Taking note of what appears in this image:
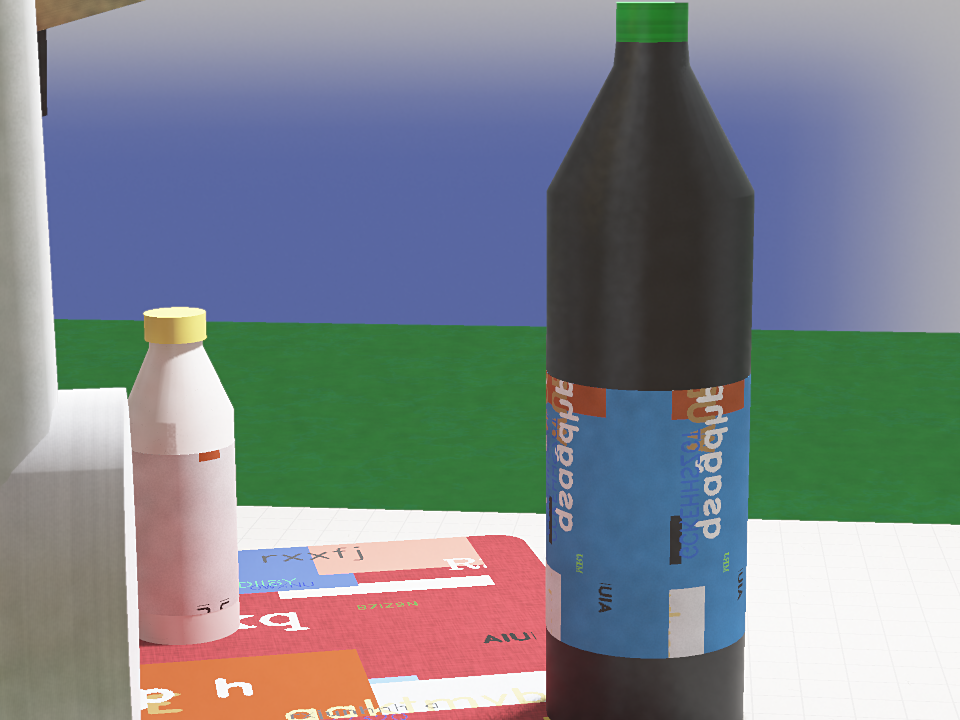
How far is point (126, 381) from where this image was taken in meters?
4.65

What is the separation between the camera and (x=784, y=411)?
14.047 ft

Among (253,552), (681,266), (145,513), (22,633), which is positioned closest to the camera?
(22,633)

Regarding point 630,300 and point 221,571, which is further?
point 221,571

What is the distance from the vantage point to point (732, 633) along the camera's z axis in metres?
0.82

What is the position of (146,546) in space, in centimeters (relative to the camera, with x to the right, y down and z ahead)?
(-16.4, 9.1, 94.1)

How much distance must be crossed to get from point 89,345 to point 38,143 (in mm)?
4747

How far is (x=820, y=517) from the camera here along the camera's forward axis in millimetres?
3427

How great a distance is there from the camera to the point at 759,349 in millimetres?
5014

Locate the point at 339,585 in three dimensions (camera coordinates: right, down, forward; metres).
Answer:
(-0.076, 0.122, 1.040)

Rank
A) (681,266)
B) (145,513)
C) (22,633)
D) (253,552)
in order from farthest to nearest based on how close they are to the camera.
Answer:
(253,552) → (145,513) → (681,266) → (22,633)

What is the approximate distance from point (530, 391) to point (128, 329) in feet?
4.59

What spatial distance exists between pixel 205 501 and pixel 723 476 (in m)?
0.27

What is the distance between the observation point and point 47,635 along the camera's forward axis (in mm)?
458

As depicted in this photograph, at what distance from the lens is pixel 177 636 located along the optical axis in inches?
37.25

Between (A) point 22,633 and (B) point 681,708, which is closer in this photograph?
(A) point 22,633

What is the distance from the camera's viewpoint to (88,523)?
0.47 metres

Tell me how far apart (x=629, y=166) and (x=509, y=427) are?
3370 millimetres

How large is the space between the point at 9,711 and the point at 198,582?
48.2 centimetres

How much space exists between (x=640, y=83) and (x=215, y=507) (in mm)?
311

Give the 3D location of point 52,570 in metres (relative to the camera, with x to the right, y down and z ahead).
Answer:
(-0.102, 0.050, 0.459)

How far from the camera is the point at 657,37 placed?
0.79 meters

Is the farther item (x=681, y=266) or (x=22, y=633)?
(x=681, y=266)
